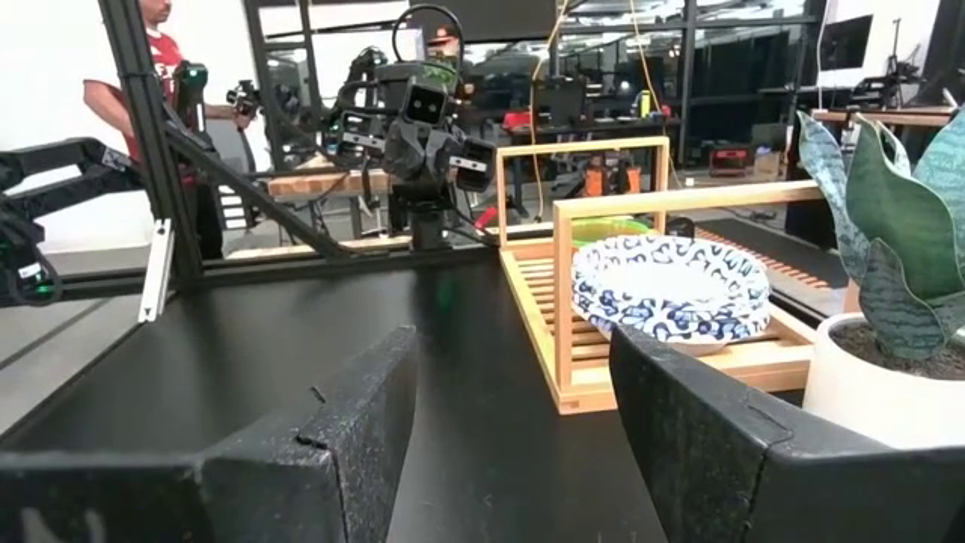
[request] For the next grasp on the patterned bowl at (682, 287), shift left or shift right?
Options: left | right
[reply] right
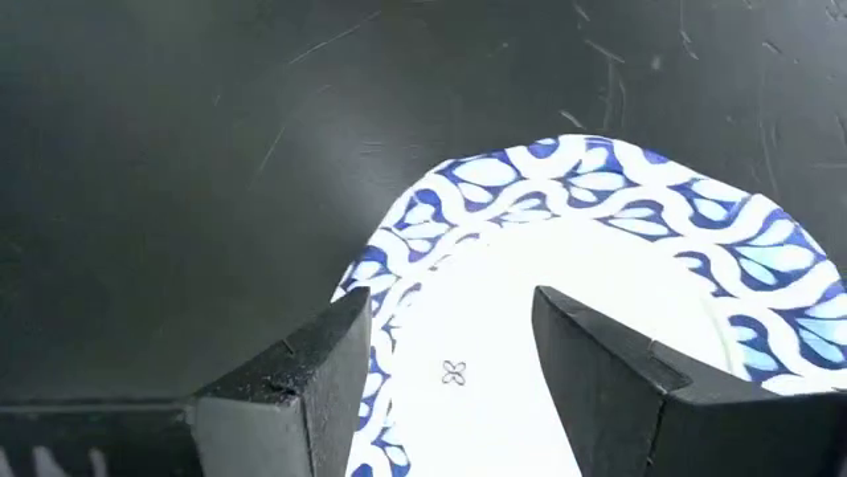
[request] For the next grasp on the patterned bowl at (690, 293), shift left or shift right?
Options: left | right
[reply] right
